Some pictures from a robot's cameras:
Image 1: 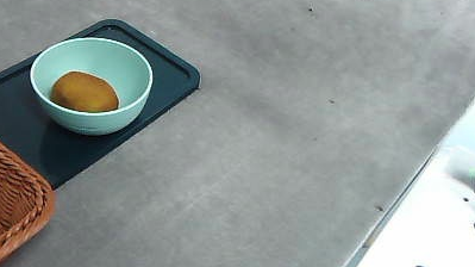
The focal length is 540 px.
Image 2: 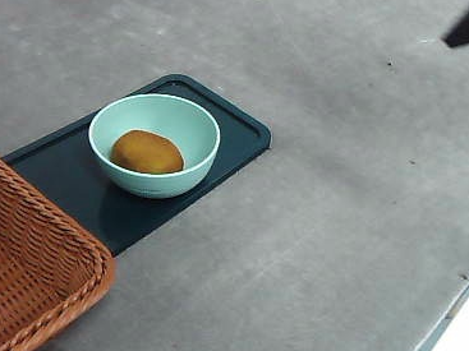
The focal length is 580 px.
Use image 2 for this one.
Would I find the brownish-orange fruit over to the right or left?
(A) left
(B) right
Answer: A
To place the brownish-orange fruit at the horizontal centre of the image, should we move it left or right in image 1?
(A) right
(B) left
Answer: A
